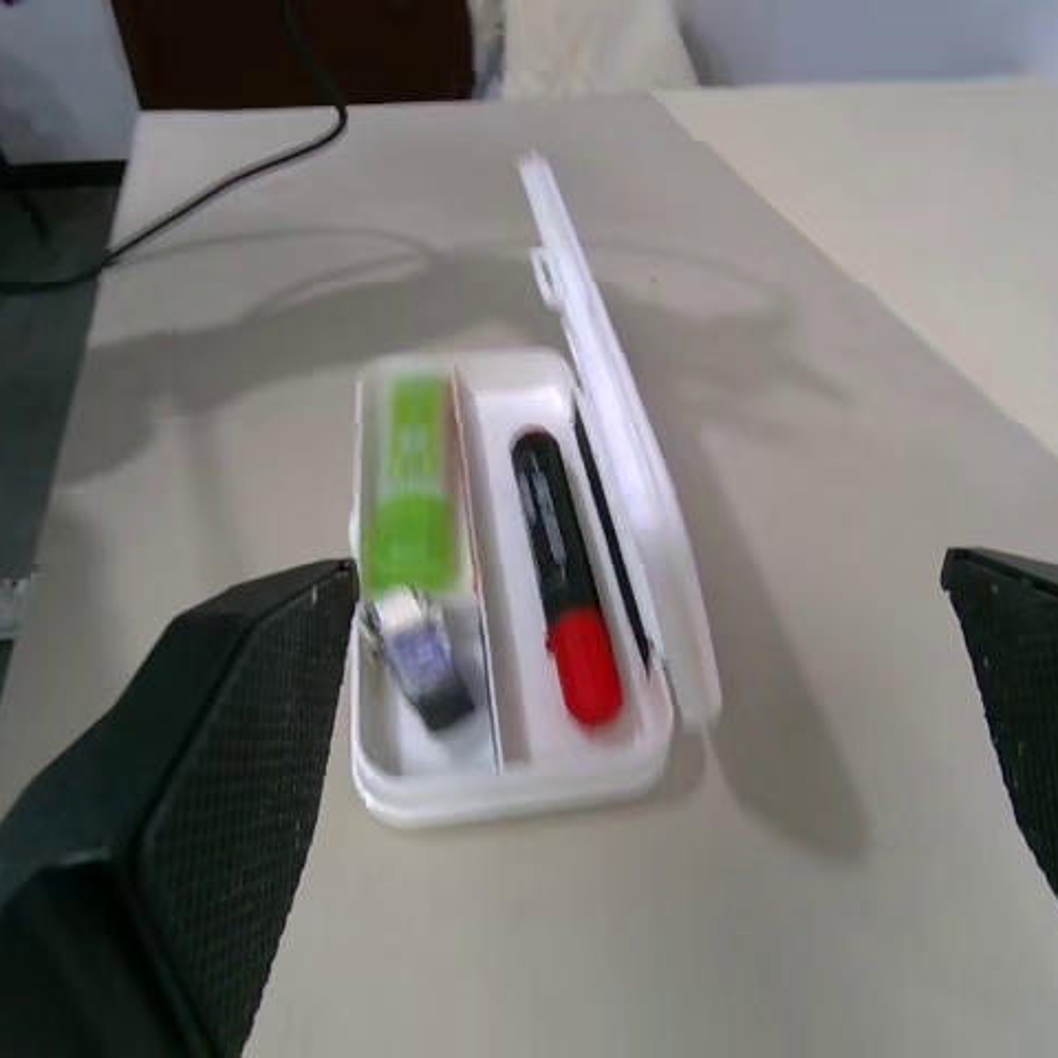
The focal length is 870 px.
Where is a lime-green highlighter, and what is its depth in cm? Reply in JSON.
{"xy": [406, 545], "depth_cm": 28.1}
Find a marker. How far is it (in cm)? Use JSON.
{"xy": [578, 638], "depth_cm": 25.2}
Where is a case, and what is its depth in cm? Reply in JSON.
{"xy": [519, 759], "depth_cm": 23.5}
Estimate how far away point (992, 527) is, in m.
0.32
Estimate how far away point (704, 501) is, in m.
0.32
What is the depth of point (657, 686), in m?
0.25
